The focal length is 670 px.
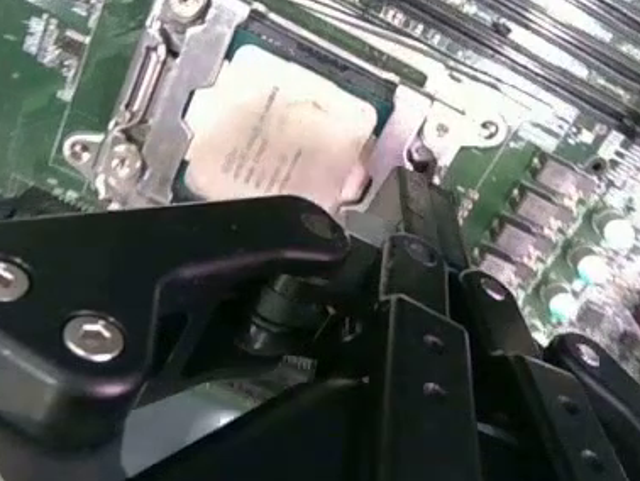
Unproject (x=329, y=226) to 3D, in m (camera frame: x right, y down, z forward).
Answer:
(0.002, -0.003, 0.120)

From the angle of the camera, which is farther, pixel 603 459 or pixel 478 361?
pixel 478 361

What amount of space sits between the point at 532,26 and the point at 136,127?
10.4 cm

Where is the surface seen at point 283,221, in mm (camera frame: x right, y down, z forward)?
(-6, -3, 113)

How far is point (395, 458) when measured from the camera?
71 mm

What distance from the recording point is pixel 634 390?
0.373 feet

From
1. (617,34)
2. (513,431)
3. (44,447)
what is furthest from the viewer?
(617,34)

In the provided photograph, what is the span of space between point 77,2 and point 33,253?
0.365 feet

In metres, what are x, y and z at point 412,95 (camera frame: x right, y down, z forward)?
(0.023, -0.036, 0.165)

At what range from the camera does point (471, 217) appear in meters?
0.188

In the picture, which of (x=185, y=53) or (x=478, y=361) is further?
(x=185, y=53)

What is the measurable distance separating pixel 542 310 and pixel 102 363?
0.157 meters

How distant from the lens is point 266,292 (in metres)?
0.110

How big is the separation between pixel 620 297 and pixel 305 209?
12.2 cm

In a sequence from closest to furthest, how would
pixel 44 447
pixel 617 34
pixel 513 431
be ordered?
pixel 44 447
pixel 513 431
pixel 617 34

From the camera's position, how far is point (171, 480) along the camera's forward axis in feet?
0.221

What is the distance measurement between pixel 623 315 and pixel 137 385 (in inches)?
6.64

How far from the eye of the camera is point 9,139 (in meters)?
0.188

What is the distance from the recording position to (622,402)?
108 millimetres

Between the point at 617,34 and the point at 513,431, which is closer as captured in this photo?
the point at 513,431

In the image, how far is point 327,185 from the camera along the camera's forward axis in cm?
17.9

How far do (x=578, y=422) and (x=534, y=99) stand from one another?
104 mm

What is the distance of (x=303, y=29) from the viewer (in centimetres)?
16.6
